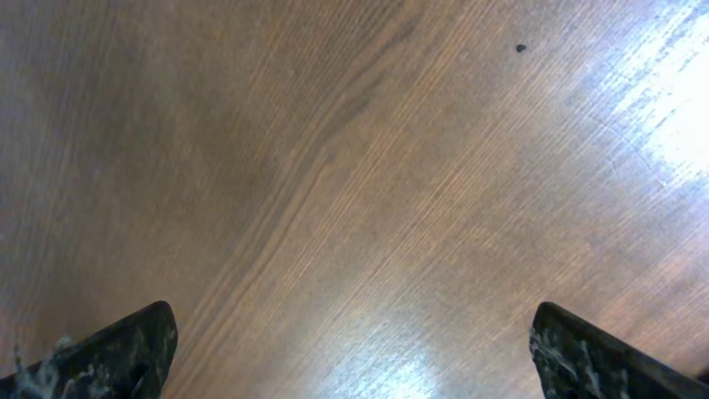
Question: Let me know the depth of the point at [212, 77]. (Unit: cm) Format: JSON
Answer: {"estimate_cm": 23.9}

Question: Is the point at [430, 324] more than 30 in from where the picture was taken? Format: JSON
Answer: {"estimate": false}

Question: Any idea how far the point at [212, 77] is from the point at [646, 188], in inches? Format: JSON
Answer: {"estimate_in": 11.3}

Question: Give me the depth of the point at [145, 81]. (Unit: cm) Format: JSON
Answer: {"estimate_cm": 24.8}

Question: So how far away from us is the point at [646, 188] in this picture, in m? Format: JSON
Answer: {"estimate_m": 0.221}

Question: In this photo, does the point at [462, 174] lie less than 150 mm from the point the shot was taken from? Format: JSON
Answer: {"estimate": false}

